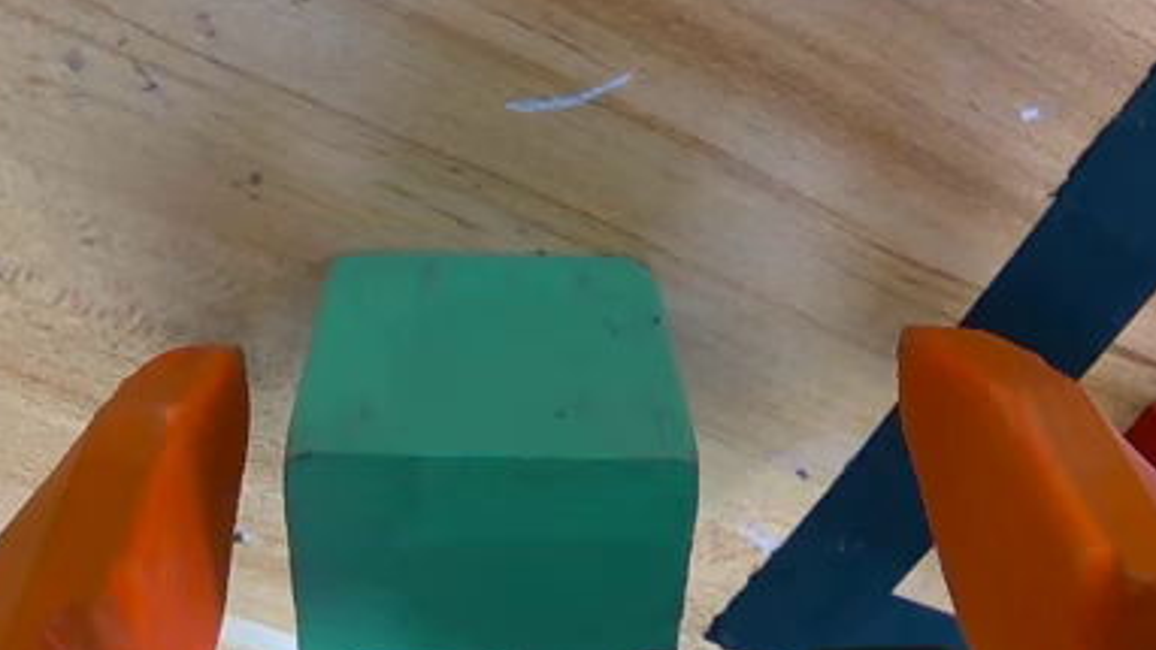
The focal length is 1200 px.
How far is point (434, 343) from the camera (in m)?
0.126
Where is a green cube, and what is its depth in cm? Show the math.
Position in the image: (494, 473)
Edge pixels: (285, 497), (695, 460)
Apparent span = √((695 - 285)² + (497 - 460)²) = 412 px
Actual span ≈ 3.9 cm
Distance from the camera = focal length · actual span / apparent span = 1200 · 3.9 / 412 = 11.4 cm
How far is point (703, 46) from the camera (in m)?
0.133
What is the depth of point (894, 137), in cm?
13.9
